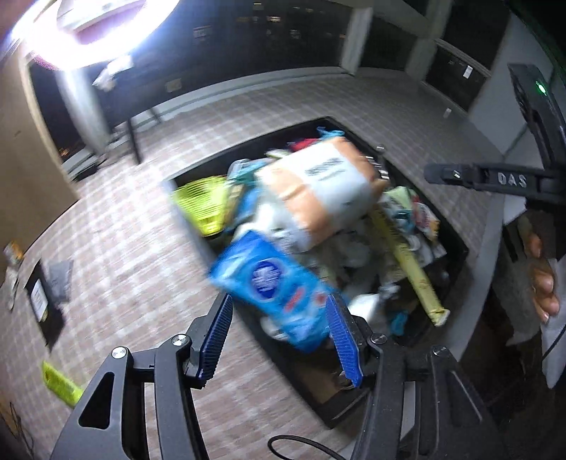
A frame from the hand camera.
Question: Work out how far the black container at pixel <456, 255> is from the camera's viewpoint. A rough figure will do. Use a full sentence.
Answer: The image puts the black container at pixel <456, 255> at a depth of 25 centimeters.

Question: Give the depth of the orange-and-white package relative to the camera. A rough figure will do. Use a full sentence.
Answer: The z-distance from the camera to the orange-and-white package is 19 centimeters.

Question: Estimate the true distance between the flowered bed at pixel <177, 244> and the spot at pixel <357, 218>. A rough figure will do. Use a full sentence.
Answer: I can't answer that: there isn't a flowered bed in the photo.

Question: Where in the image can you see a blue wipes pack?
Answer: <272, 283>

